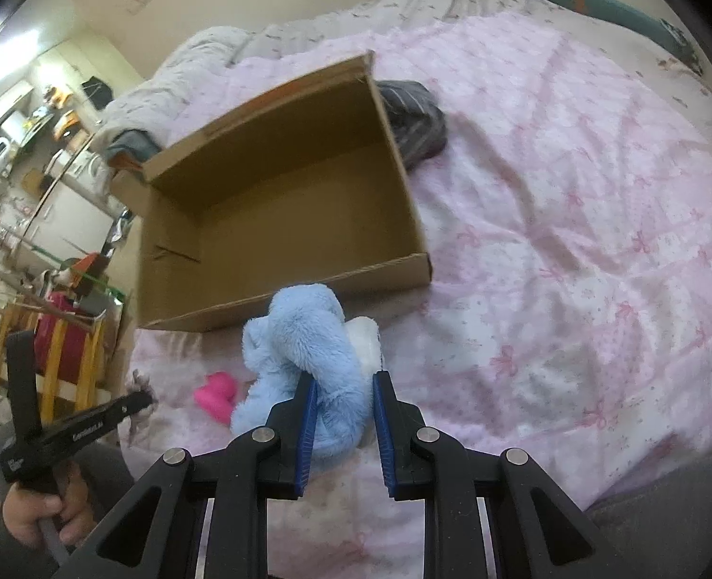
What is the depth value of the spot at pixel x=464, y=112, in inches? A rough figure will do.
13 inches.
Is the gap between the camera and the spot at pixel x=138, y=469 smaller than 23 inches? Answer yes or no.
Yes.
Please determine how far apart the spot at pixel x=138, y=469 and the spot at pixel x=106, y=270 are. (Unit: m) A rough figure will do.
2.22 meters.
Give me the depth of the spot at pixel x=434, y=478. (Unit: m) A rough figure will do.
0.06 meters.
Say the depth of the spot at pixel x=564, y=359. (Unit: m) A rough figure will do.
0.17 meters.
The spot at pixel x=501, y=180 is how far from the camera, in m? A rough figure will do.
0.28 meters.
